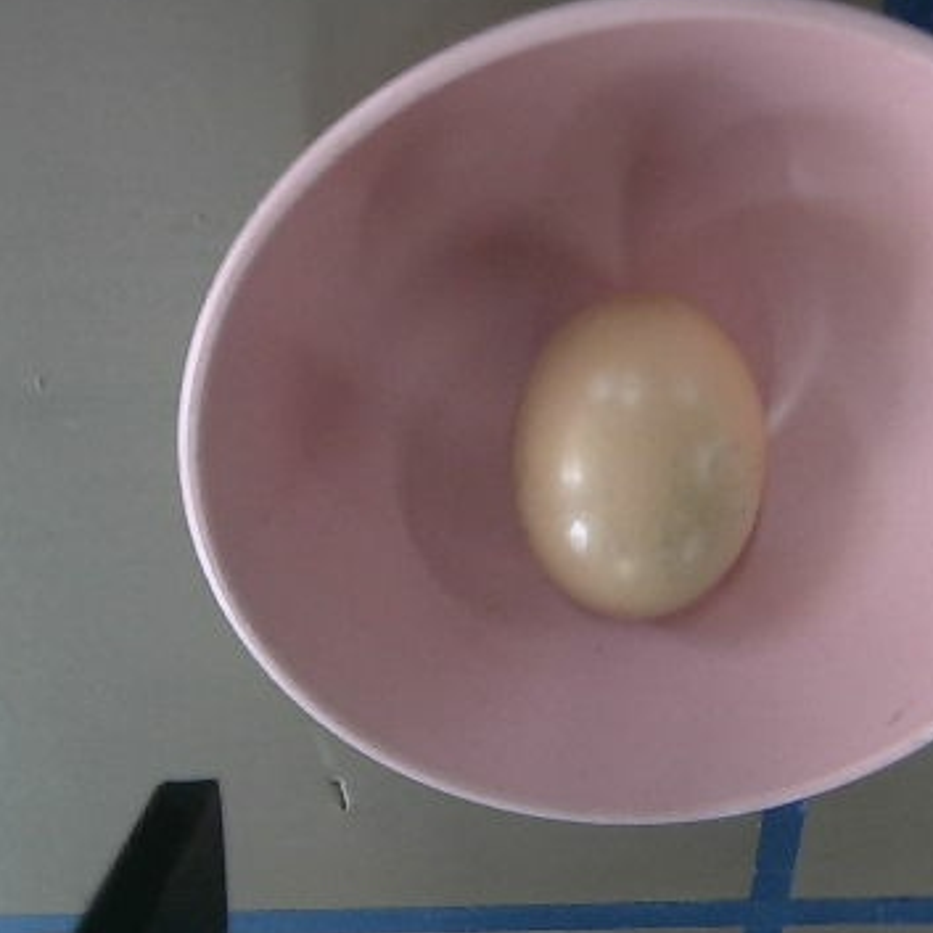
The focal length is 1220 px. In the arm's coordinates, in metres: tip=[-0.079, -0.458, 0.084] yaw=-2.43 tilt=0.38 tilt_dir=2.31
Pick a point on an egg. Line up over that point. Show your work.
Egg: pixel (640, 455)
Where the gripper would land: (564, 576)
Gap right in the picture ≈ 0.012 m
Gap up in the picture ≈ 0.023 m
Picture right, in the arm's axes = (cos(yaw), sin(yaw)) = (cos(-2.43), sin(-2.43)) = (-0.757, -0.653)
Picture up, in the arm's axes = (-sin(yaw), cos(yaw)) = (0.653, -0.757)
Move = gap right * picture right + gap up * picture up = 0.012 * (-0.757, -0.653) + 0.023 * (0.653, -0.757) = (0.006, -0.025) m
Target = tip + move = (-0.079, -0.458) + (0.006, -0.025) = (-0.073, -0.483) m
Distance to move = sqrt(0.006^2 + (-0.025)^2) = 0.026 m
Lined up to begin with (within 0.02 m)? 0.026 >= 0.02, so no
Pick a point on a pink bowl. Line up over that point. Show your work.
Pink bowl: pixel (331, 389)
Where the gripper would land: (564, 576)
Gap right in the picture ≈ -0.038 m
Gap up in the picture ≈ 0.030 m
Picture right, in the arm's axes = (cos(yaw), sin(yaw)) = (cos(-2.43), sin(-2.43)) = (-0.757, -0.653)
Picture up, in the arm's axes = (-sin(yaw), cos(yaw)) = (0.653, -0.757)
Move = gap right * picture right + gap up * picture up = -0.038 * (-0.757, -0.653) + 0.030 * (0.653, -0.757) = (0.048, 0.002) m
Target = tip + move = (-0.079, -0.458) + (0.048, 0.002) = (-0.031, -0.456) m
Distance to move = sqrt(0.048^2 + 0.002^2) = 0.048 m
Lined up to begin with (within 0.02 m)? 0.048 >= 0.02, so no
